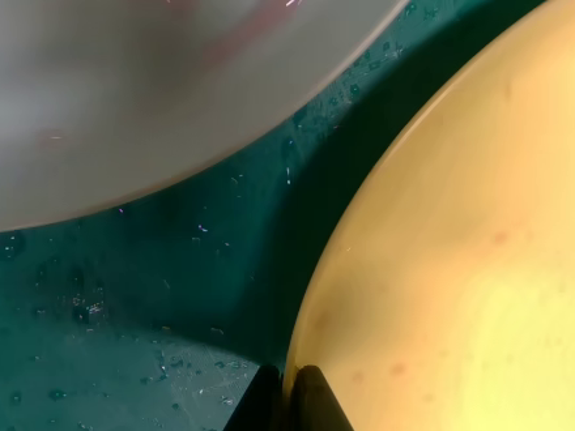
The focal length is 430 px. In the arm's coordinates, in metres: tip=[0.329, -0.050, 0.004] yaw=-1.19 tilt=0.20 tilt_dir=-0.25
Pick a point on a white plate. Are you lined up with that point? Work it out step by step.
White plate: at (55, 105)
Spot straight below the gripper: (280, 366)
Offset right in the image ≈ -0.043 m
Offset up in the image ≈ 0.060 m
Image right, in the arm's axes = (cos(yaw), sin(yaw)) = (cos(-1.19), sin(-1.19)) = (0.372, -0.928)
Image up, in the arm's axes = (-sin(yaw), cos(yaw)) = (0.928, 0.372)
Move = offset right × image right + offset up × image up = -0.043 × (0.372, -0.928) + 0.060 × (0.928, 0.372) = (0.040, 0.062) m
Target = tip + move = (0.329, -0.050) + (0.040, 0.062) = (0.369, 0.012) m
Distance to move = √(0.040² + 0.062²) = 0.074 m
Lined up (within 0.02 m)? 0.074 ≥ 0.02, so no
